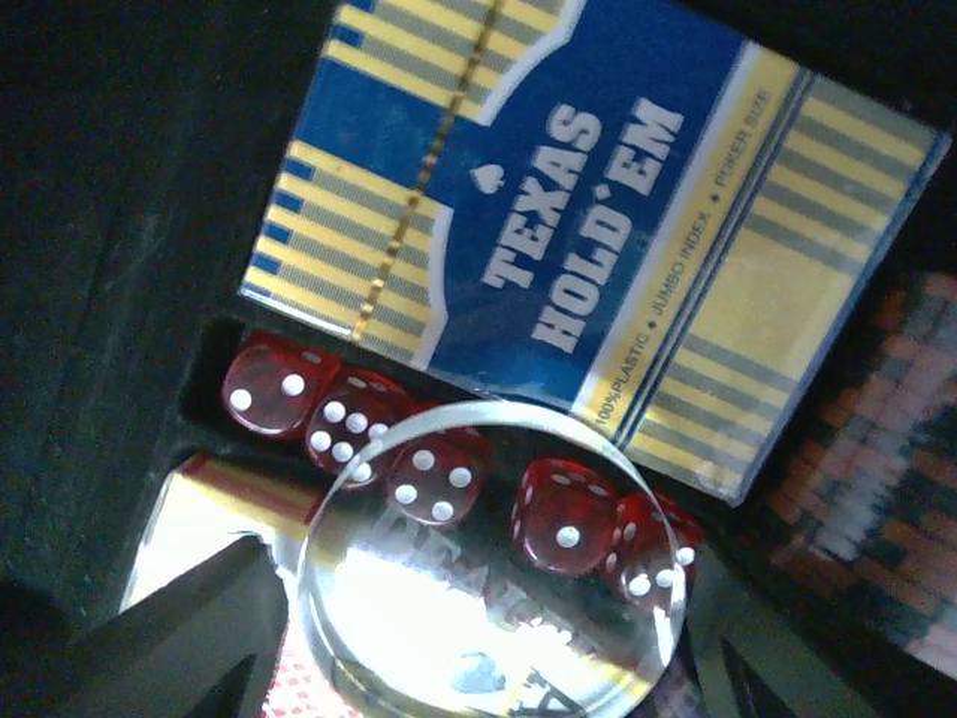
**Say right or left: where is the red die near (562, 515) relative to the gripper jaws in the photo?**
Right

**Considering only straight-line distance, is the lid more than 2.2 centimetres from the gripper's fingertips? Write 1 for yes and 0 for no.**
0

